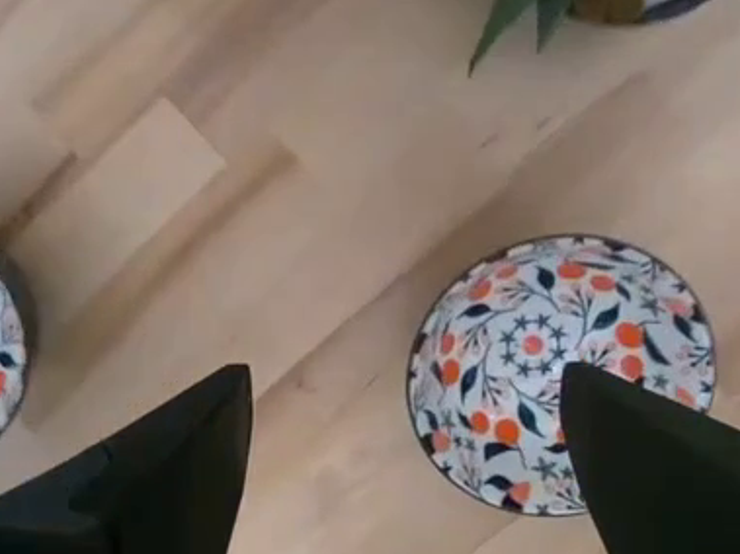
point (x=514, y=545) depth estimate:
13.2 inches
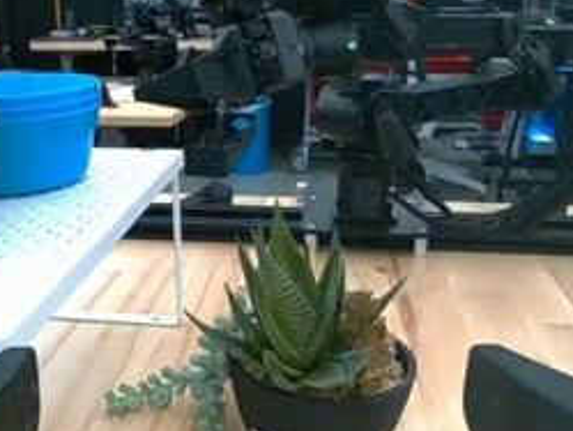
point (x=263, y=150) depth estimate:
137.4 inches
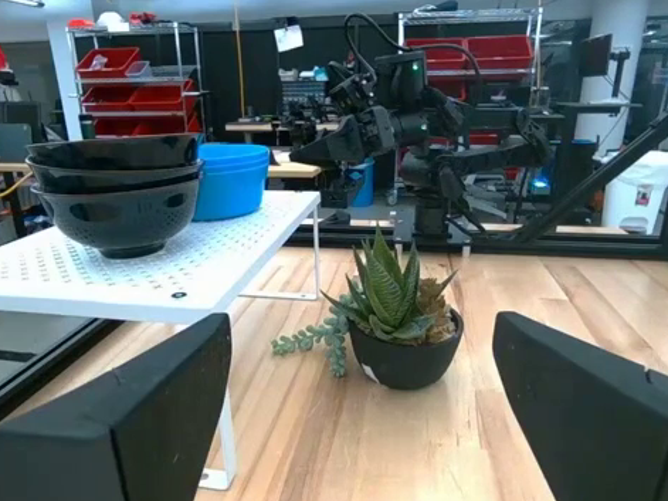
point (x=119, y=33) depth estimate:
175.4 inches
